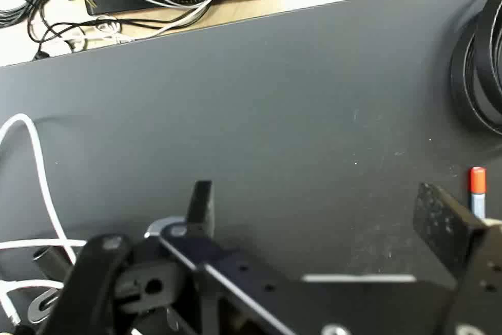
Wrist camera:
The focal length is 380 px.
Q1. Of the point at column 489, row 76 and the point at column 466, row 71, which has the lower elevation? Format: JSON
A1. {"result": "point at column 466, row 71"}

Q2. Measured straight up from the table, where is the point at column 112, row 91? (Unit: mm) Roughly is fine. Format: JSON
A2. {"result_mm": 0}

